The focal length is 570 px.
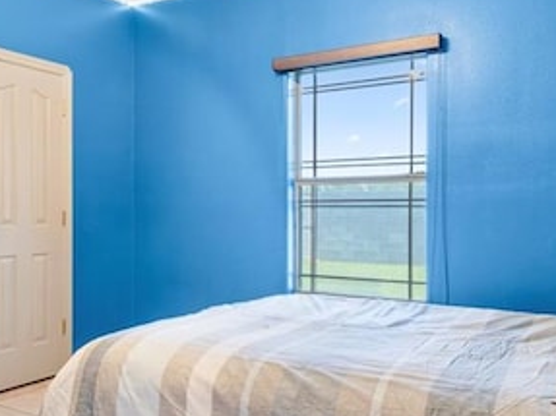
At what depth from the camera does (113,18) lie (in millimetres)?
4221

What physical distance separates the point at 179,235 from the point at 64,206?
85cm

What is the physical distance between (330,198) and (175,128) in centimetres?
130

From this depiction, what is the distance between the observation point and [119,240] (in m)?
4.30

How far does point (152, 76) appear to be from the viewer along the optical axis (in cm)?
431

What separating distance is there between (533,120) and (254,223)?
5.82 ft

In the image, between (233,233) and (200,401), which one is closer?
(200,401)

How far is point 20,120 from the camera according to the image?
11.5 feet

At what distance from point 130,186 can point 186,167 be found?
55 centimetres

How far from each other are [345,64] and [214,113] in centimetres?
100

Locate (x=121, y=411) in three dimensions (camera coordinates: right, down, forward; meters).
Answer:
(-0.53, 0.67, 1.86)

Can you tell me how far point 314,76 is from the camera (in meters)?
3.79

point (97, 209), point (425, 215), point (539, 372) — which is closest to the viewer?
point (539, 372)

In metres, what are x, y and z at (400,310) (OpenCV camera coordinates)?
(0.57, 0.49, 2.83)

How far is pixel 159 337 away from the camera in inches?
78.8

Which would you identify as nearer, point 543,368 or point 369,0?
point 543,368

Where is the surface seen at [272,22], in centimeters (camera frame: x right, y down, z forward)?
(-5, -125, 385)

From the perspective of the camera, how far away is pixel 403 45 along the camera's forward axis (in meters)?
3.38

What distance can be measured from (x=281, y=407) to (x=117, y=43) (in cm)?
342

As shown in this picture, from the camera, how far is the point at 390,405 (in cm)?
154

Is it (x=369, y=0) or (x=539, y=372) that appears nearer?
(x=539, y=372)

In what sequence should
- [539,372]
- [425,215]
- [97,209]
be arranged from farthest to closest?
[97,209], [425,215], [539,372]

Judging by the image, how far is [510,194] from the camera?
320 centimetres
